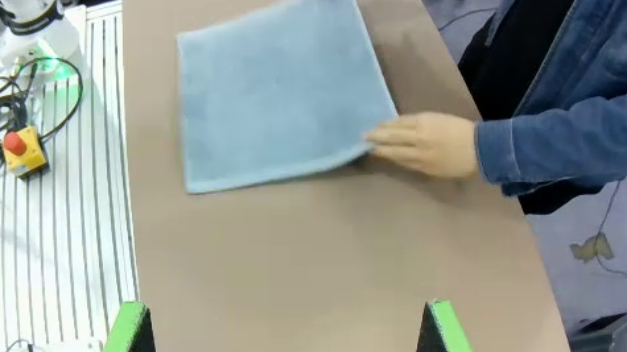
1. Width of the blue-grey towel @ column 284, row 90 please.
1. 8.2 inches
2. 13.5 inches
2
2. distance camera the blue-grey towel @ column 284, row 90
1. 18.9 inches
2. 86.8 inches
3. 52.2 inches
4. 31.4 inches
4
